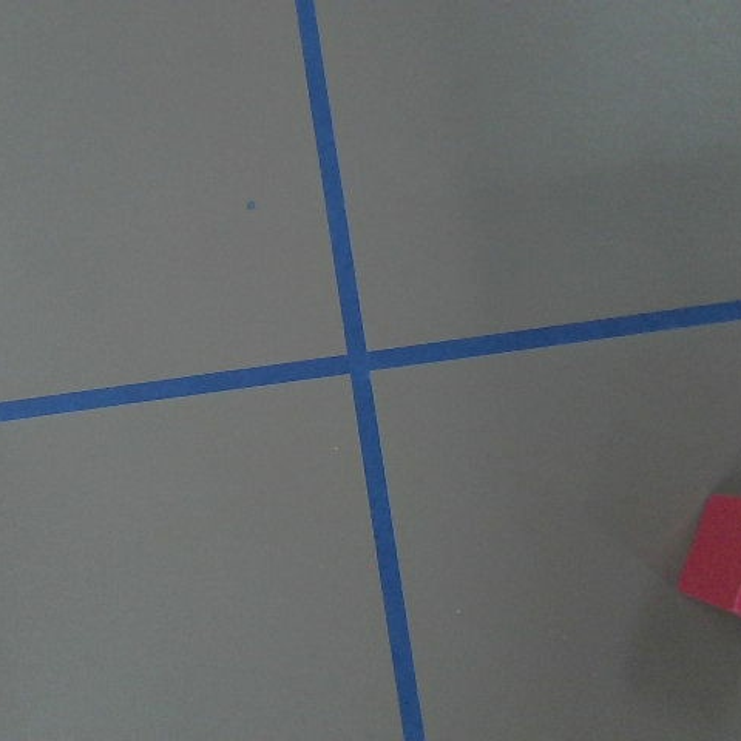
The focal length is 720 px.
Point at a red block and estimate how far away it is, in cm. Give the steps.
Position in the image: (721, 575)
Edges: (720, 494), (720, 607)
Span in the image = 607 - 494 = 113 px
Actual span ≈ 5.5 cm
Distance = focal length · actual span / span in the image = 720 · 5.5 / 113 = 35.0 cm
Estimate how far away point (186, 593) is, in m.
0.366
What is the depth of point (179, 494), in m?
0.371
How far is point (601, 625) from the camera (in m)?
0.353
